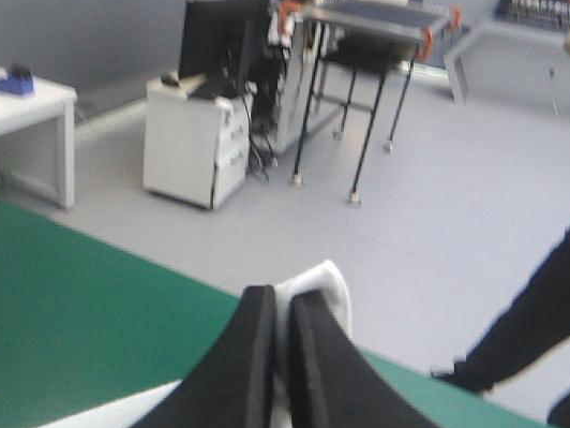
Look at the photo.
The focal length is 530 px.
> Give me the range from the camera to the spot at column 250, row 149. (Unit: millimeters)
3067 millimeters
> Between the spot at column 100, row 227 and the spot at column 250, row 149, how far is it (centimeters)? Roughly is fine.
102 centimeters
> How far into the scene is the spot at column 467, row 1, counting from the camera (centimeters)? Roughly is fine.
464 centimeters
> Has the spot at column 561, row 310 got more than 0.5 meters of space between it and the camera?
yes
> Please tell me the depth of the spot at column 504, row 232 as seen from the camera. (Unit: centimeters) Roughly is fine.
289 centimeters
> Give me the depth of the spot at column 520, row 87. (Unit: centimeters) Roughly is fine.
461 centimeters
